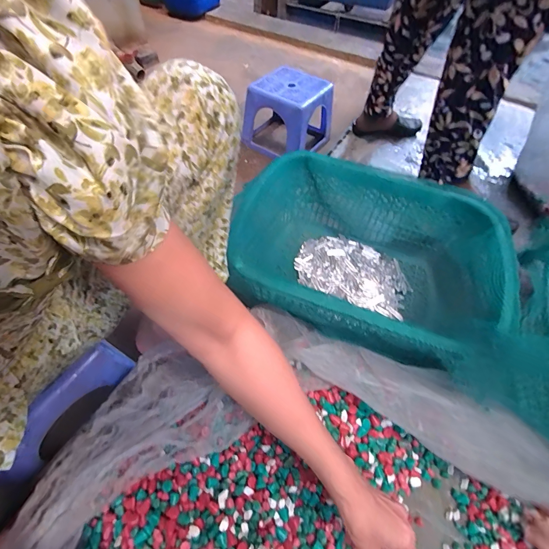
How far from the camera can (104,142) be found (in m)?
0.141

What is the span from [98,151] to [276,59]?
6.603ft

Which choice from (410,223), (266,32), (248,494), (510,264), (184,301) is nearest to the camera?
(184,301)

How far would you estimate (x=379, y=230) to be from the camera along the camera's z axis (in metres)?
0.704

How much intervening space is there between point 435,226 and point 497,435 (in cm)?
40.4

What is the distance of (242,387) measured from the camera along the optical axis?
0.313m

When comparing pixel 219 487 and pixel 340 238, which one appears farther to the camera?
pixel 340 238

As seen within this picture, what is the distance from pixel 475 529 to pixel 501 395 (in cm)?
20.5

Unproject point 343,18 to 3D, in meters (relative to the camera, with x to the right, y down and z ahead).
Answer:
(0.423, -1.558, 1.908)

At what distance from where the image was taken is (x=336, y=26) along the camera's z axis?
6.307 feet

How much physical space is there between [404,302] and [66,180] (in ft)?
2.107

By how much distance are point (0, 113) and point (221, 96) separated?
9.29 inches

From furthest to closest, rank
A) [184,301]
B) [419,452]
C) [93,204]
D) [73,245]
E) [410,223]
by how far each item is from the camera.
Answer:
[410,223] → [419,452] → [184,301] → [73,245] → [93,204]

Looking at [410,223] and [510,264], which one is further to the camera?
[410,223]

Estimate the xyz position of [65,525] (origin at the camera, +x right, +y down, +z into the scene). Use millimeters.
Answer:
(-234, 280, 351)

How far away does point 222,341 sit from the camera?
11.74 inches

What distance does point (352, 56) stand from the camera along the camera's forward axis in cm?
166.9

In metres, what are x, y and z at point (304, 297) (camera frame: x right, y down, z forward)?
(0.045, 0.034, 0.467)

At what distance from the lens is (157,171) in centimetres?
18.6

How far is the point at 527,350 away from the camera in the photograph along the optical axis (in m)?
0.410

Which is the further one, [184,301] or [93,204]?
[184,301]

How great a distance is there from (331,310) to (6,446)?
41.4 centimetres

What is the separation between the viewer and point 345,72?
1588 mm
